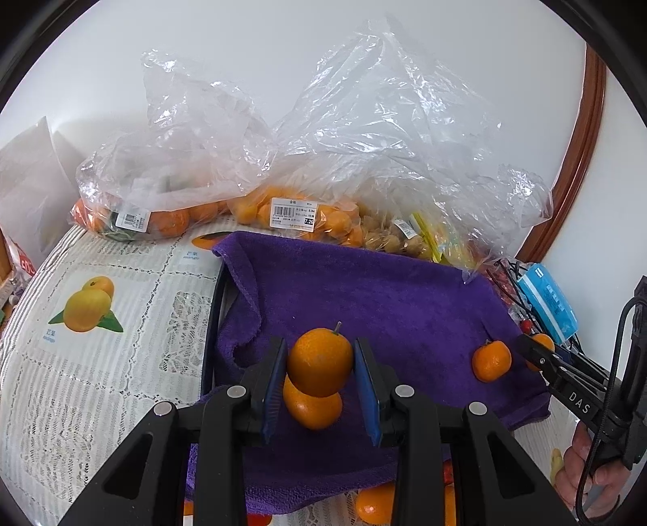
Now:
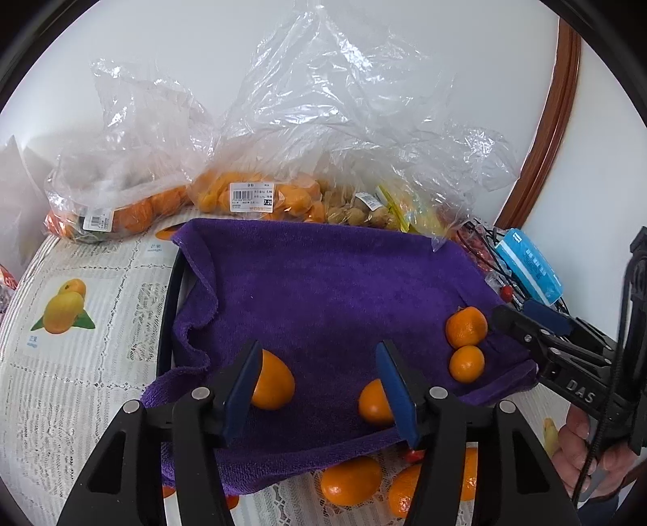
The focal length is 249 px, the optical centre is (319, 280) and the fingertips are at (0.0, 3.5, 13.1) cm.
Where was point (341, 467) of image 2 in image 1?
[381, 488]
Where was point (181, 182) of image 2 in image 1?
[234, 194]
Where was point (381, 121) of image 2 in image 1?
[443, 161]
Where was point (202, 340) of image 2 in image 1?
[243, 358]
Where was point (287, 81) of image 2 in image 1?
[352, 106]
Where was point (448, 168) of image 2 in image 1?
[490, 206]
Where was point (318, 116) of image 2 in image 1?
[385, 147]
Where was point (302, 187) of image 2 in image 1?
[344, 210]
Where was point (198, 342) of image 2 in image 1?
[241, 361]
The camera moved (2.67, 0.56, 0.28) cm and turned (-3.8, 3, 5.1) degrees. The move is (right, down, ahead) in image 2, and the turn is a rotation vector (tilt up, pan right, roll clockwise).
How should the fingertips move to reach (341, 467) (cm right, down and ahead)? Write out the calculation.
In image 1: (381, 488)
Lens distortion: too large to triangulate
Depth ≈ 10.8 cm
Right of the camera ≈ 1.2 cm
Down from the camera ≈ 10.2 cm
Offset = (right, down, depth) - fingertips = (1.2, 10.2, 10.8) - (0.0, 3.5, 13.1) = (1.2, 6.7, -2.3) cm
Between the fingers? no
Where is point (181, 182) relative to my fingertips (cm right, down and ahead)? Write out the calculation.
In image 1: (234, 194)
Lens distortion: too large to triangulate
Depth ≈ 15.0 cm
Right of the camera ≈ -10.0 cm
Down from the camera ≈ -7.1 cm
Offset = (right, down, depth) - fingertips = (-10.0, -7.1, 15.0) - (0.0, 3.5, 13.1) = (-10.0, -10.6, 1.9) cm
Between the fingers? no
